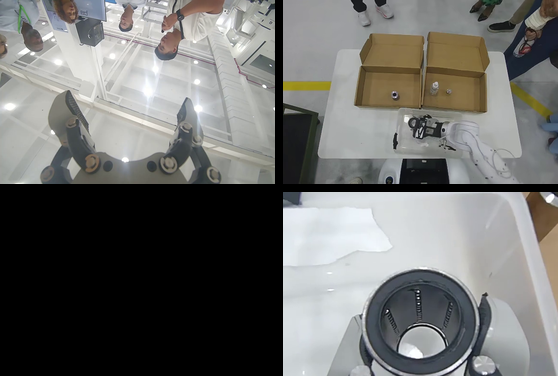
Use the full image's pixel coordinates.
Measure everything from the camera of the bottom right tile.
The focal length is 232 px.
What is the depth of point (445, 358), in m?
0.10
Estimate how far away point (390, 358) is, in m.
0.10
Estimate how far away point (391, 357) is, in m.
0.10
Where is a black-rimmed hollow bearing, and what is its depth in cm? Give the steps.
Location: (421, 277)
Edge pixels: (362, 323), (478, 323)
Apparent size = 478 - 362 = 116 px
Real size ~ 5.1 cm
Depth = focal length * real size / apparent size = 232 * 5.1 / 116 = 10.2 cm
